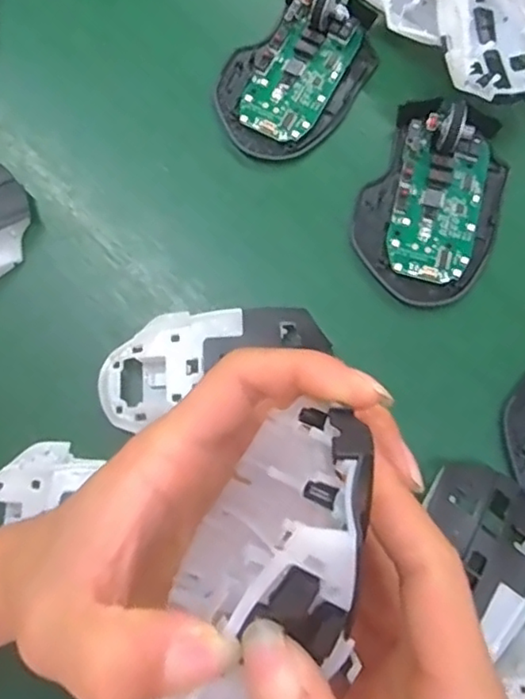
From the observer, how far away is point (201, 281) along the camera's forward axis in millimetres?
332

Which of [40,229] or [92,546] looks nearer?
[92,546]

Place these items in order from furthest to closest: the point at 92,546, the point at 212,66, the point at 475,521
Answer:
the point at 212,66, the point at 475,521, the point at 92,546

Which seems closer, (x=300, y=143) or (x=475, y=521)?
(x=475, y=521)

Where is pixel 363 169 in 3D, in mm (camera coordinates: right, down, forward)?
(57, -102, 338)

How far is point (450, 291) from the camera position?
1.053ft

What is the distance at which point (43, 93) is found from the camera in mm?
354

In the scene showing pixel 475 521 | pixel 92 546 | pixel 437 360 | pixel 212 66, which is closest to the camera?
pixel 92 546

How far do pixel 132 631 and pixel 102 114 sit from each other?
0.953 ft

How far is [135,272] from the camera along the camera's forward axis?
0.334m

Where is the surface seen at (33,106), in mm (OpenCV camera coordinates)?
(-136, -145, 353)

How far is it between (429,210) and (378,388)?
0.181 metres

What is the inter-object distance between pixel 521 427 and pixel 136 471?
20.2cm

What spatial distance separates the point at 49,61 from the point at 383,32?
0.666 ft

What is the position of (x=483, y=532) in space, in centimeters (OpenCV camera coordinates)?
(9.7, 7.9, 27.8)

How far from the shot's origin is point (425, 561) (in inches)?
6.67

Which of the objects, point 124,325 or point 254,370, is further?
point 124,325

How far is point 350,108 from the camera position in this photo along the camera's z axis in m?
0.345

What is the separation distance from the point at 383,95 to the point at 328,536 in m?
0.281

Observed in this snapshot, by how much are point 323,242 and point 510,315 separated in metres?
0.106

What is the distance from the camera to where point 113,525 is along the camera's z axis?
0.190 m

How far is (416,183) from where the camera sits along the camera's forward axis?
32.6 cm

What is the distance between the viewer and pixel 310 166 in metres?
0.339
